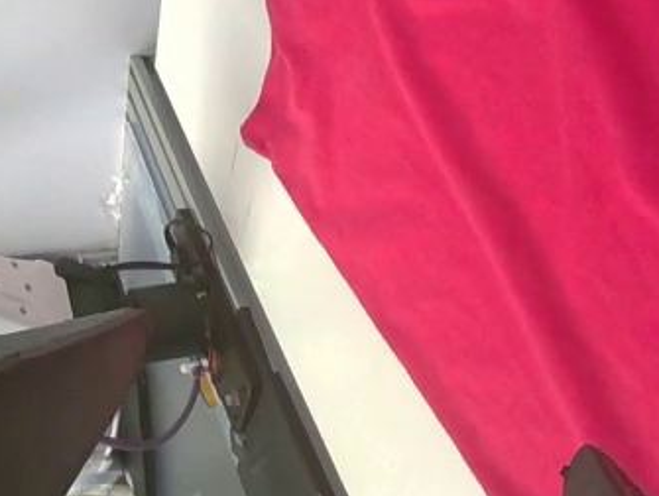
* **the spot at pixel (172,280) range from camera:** 74.4 centimeters
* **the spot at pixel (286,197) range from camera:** 50.6 centimeters
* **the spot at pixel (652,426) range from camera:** 26.1 centimeters
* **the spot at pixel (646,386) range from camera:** 25.8 centimeters
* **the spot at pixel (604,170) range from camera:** 24.3 centimeters
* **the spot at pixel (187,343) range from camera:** 64.2 centimeters
